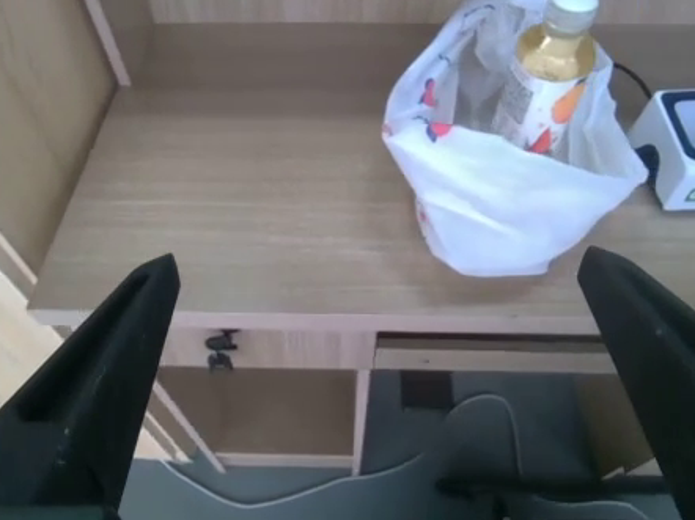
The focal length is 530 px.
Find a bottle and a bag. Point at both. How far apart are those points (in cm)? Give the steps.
Bottle: at (554, 60), depth ≈ 44.3 cm
Bag: at (511, 203), depth ≈ 42.6 cm
Gap across the image ≈ 13.2 cm
Depth gap = 44.3 − 42.6 = 1.7 cm
Straight-line distance = √(gap across the image² + depth gap²) = √(13.2² + 1.7²) = 13.3 cm
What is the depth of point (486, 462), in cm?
108.9
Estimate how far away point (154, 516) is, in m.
1.041
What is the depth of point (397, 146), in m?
0.444
